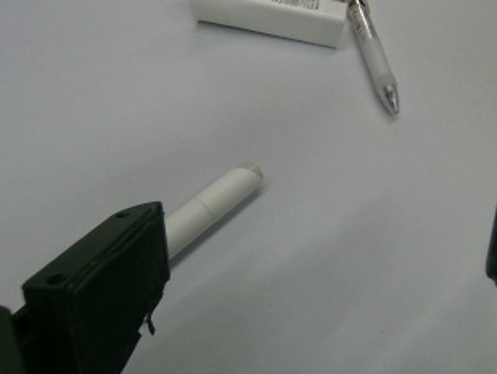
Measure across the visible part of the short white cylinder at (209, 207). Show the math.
Real size ≈ 1.2 cm
Edge pixels: (199, 194), (219, 219)
Size in pixels = √((219 − 199)² + (219 − 194)²) = 32 px
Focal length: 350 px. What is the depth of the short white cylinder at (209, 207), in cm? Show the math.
Depth = focal length × real size ÷ size in pixels = 350 × 1.2 ÷ 32 = 13.1 cm
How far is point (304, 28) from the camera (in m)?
0.201
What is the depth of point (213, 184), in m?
0.137
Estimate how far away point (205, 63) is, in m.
0.192
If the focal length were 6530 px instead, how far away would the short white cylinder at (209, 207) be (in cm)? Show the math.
Depth = focal length × real size ÷ size in pixels = 6530 × 1.2 ÷ 32 = 244.9 cm
